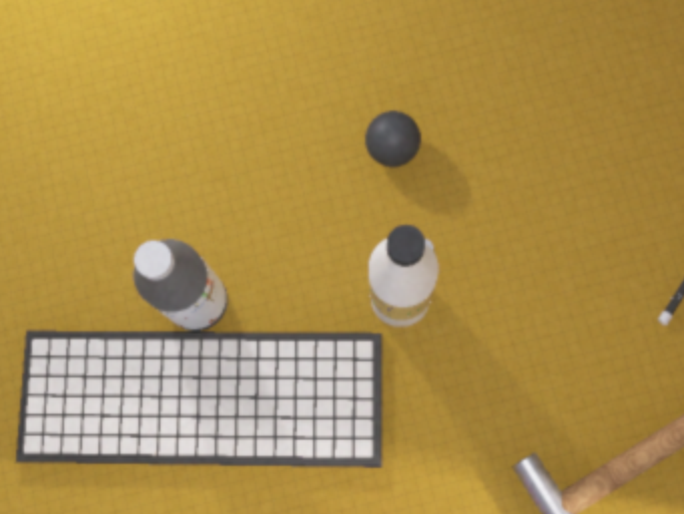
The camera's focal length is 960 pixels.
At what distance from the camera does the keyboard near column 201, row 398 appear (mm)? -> 934 mm
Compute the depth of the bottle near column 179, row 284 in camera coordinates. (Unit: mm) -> 812 mm
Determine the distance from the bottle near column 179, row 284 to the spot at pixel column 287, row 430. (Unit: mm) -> 200 mm
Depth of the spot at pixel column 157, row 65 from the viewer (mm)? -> 1028 mm
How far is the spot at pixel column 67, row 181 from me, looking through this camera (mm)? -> 1003 mm
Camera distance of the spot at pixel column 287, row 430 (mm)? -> 920 mm
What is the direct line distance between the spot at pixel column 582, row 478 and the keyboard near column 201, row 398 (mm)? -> 373 mm
